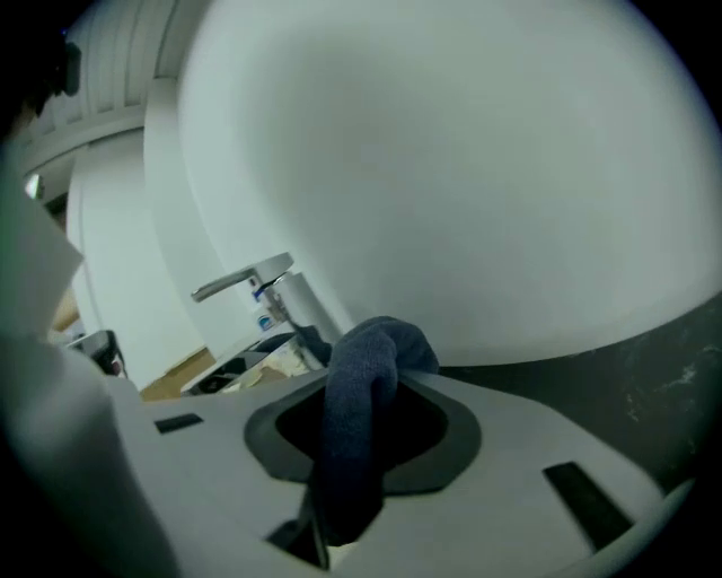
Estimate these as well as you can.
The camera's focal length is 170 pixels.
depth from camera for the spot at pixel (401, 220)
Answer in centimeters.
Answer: around 13.5 cm
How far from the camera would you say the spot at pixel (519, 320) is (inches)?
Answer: around 4.4 in
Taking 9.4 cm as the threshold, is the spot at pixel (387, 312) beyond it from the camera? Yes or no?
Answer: yes
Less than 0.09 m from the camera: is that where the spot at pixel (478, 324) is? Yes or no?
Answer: no
